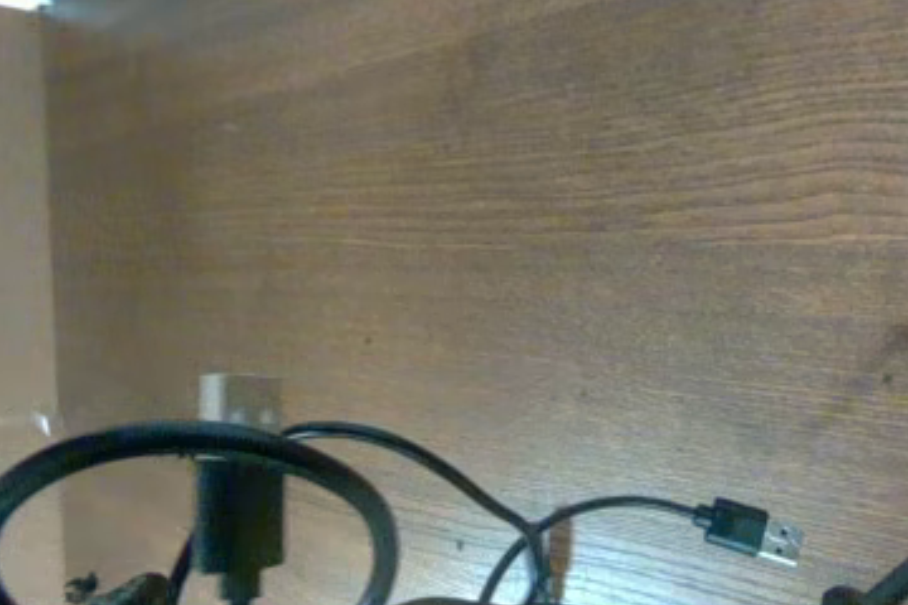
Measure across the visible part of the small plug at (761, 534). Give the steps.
Actual span ≈ 4.3 cm
Edges: (695, 514), (801, 546)
Apparent span = √((801 − 695)² + (546 − 514)²) = 111 px
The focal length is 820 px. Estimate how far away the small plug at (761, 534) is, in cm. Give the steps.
Depth = focal length × actual span ÷ apparent span = 820 × 4.3 ÷ 111 = 31.8 cm
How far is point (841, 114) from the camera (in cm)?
28.4
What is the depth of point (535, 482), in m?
0.39
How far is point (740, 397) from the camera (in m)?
0.32
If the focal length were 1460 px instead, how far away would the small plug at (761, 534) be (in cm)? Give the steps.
Depth = focal length × actual span ÷ apparent span = 1460 × 4.3 ÷ 111 = 56.6 cm
